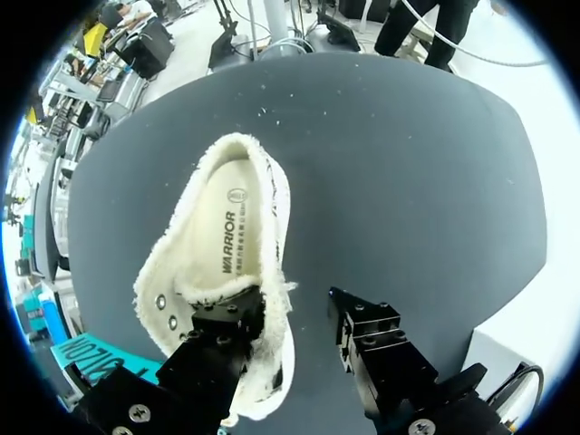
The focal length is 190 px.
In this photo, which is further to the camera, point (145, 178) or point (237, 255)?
point (145, 178)

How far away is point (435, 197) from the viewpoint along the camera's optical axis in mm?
163

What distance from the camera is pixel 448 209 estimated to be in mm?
161

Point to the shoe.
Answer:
[231,231]

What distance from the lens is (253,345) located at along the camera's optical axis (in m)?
0.080

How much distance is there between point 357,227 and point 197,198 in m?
0.134

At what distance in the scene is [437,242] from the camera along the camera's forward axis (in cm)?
16.0

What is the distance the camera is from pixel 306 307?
0.544 feet

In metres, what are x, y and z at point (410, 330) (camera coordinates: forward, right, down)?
(0.157, 0.126, 0.117)

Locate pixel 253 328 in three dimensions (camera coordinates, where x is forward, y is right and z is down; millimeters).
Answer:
(82, -21, 51)

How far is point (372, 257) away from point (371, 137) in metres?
0.119

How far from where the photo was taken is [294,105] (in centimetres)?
17.7

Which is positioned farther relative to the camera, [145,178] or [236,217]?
[145,178]

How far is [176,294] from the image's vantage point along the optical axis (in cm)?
9.9

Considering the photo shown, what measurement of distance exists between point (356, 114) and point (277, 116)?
0.083 metres

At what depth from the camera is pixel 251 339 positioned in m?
0.080

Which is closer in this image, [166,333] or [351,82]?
[166,333]

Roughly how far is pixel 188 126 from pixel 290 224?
0.565 feet
